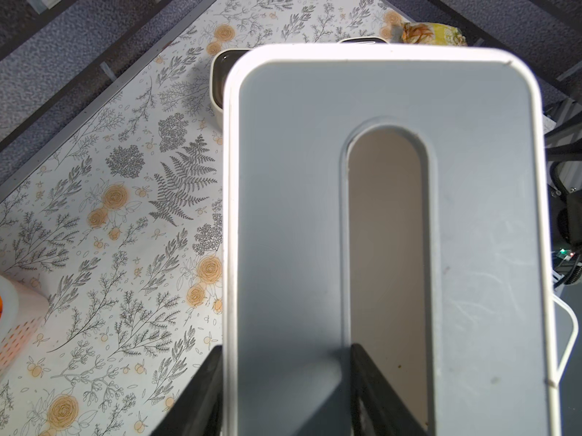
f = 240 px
(1) Does the camera see the spot at pixel (302, 291) from a shorter distance than the spot at pixel (54, 392)?
Solution: yes
(2) Could you tell me how far apart the spot at pixel (276, 247) and the spot at pixel (337, 52) really are? Reply in plain English.
Solution: That's roughly 72 mm.
(3) What's the camera's distance to the spot at pixel (561, 36)? Reply in plain English.
Solution: Roughly 474 mm.
(4) Range to the spot at pixel (288, 75)? Reply in plain English.
Solution: Close to 91 mm.
(5) Judging from the image, how far is the spot at pixel (540, 379) from the spot at pixel (288, 75)? Reply in plain English.
Solution: approx 139 mm
(6) Depth of the spot at pixel (276, 247) from the viewer? Reply in plain English.
Solution: It's about 88 mm away.
(7) How far is the spot at pixel (337, 52) from where the picture was taken? Reply in plain English.
Solution: Looks like 92 mm.
(8) Depth of the spot at pixel (540, 379) from the viewer? Reply in plain English.
Solution: Looks like 92 mm.
